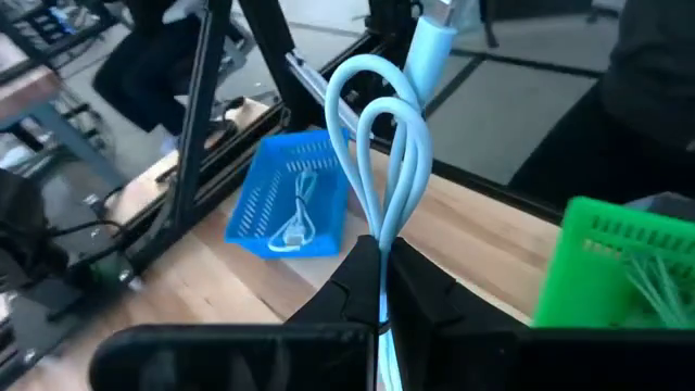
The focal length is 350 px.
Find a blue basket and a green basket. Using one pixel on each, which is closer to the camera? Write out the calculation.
Blue basket: at (293, 152), depth ≈ 43.8 cm
Green basket: at (590, 297), depth ≈ 27.4 cm
Depths: 27.4 < 43.8
Closer: green basket
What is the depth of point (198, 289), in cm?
38.6
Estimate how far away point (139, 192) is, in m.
0.527
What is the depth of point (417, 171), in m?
0.090
